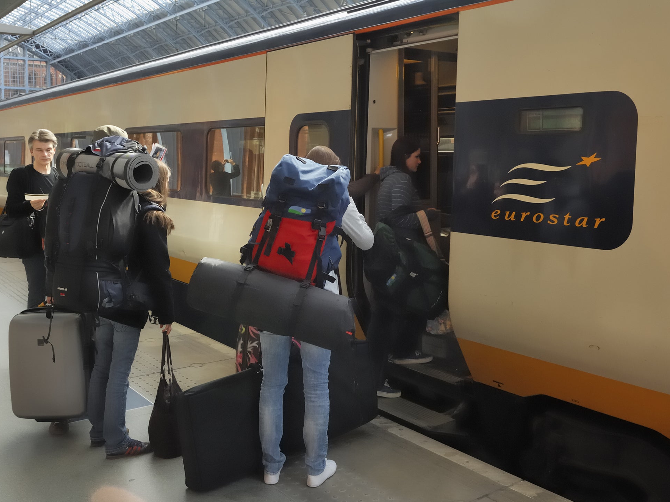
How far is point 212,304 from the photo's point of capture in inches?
118

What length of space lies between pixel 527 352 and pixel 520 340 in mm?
80

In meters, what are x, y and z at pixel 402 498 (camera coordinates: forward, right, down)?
(3.08, 0.34, 1.23)

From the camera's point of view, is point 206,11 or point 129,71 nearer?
point 129,71

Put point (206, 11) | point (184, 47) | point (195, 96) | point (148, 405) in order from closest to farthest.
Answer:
point (148, 405) → point (195, 96) → point (206, 11) → point (184, 47)

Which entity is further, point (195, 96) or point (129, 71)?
point (129, 71)

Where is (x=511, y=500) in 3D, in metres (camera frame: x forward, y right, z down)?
(3.05, 0.87, 1.23)

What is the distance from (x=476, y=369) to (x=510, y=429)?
0.44 metres

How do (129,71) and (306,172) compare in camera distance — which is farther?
(129,71)

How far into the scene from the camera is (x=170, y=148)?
6398 millimetres

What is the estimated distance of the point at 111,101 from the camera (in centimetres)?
762

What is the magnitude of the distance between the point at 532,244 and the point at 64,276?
2.38 meters

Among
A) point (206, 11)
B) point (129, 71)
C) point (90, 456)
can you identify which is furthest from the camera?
point (206, 11)

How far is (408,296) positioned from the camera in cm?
435

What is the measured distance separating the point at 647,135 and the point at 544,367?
126cm

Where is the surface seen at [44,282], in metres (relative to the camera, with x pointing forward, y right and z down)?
(4.73, -2.23, 0.24)

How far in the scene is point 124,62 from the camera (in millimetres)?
35508

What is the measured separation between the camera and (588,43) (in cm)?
290

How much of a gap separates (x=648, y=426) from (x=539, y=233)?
1029 mm

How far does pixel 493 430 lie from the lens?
12.7 feet

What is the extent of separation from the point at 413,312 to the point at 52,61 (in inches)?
1724

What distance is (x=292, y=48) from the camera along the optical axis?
472cm

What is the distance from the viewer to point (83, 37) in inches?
1346
